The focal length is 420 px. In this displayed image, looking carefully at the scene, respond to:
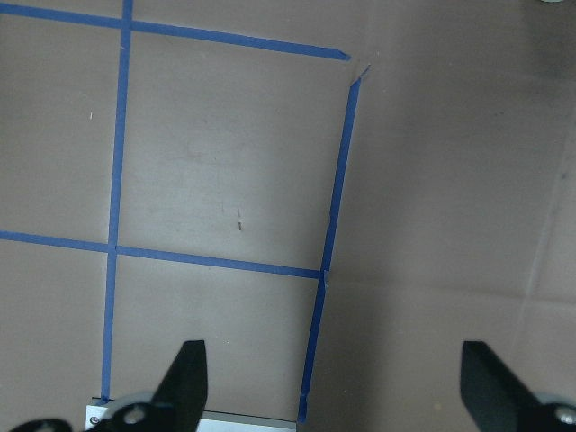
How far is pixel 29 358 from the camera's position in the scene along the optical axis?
1.611 ft

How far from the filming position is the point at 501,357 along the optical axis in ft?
1.641

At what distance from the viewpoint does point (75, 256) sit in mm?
466

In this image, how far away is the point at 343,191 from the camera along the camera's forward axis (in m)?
0.457

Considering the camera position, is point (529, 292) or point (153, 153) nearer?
point (153, 153)

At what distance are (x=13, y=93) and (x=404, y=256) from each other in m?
0.447

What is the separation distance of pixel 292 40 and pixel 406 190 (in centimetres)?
19.7

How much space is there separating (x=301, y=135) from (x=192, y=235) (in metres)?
0.161

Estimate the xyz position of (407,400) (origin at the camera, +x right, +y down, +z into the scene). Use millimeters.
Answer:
(135, 225, 509)

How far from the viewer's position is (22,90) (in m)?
0.429

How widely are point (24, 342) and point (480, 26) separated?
0.610 metres

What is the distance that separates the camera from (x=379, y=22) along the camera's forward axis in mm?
424

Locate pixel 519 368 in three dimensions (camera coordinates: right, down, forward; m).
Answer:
(0.269, 0.185, 0.504)

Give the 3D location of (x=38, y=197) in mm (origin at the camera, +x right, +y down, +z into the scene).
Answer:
(-277, -19, 452)

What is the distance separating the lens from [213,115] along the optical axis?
439 mm

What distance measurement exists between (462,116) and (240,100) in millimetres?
233

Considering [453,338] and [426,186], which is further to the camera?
[453,338]

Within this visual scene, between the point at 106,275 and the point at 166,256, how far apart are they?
73mm

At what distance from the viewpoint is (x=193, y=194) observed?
455mm

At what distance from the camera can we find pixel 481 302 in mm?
486
